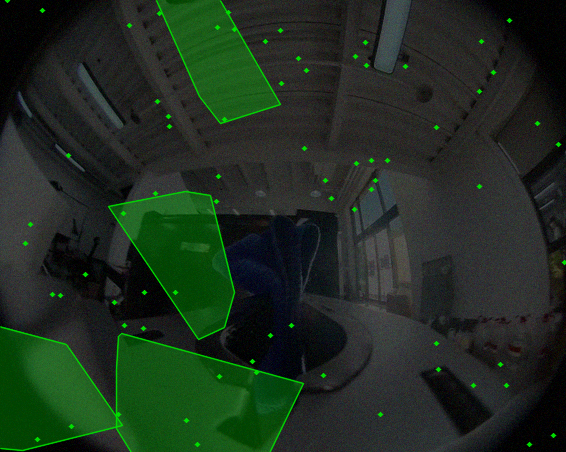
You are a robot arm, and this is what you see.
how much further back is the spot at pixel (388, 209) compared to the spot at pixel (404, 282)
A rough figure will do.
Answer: around 883 mm
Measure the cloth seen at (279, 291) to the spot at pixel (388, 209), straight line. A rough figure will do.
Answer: around 4617 mm
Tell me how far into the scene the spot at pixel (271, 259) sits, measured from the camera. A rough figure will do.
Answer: around 100 mm
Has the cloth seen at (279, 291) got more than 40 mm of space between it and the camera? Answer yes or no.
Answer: yes
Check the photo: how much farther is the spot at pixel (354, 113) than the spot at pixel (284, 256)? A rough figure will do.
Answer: around 1115 mm
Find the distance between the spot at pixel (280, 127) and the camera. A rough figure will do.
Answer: around 1528 mm
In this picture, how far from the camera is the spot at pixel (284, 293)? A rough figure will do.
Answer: around 90 mm
